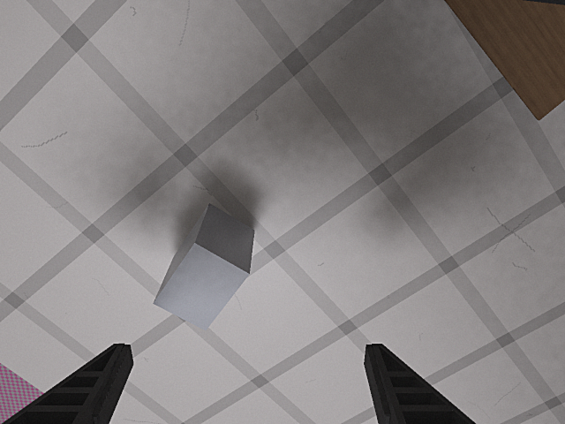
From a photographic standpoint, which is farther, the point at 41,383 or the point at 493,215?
the point at 41,383

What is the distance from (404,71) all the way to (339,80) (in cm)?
2.4

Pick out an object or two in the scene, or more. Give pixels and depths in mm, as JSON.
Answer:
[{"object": "block", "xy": [207, 268], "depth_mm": 151}]

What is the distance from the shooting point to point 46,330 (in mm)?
206

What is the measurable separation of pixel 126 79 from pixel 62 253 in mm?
84

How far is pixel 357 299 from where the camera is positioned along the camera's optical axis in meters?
0.199

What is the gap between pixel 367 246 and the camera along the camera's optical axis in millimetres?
187

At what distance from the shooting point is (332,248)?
0.187 m

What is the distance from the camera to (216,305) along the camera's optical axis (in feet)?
0.519

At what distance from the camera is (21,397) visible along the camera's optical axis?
131.6 centimetres

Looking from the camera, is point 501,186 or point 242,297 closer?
point 501,186

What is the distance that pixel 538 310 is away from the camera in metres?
0.202

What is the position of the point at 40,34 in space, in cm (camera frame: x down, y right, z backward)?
(-6.3, -8.5, -15.0)

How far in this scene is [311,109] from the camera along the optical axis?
16.2 cm

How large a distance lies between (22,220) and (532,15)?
21.2 cm

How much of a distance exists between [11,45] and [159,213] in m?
0.080

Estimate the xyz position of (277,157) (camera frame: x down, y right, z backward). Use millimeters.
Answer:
(-22, -2, -170)

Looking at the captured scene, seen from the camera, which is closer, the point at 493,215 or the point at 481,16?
the point at 481,16
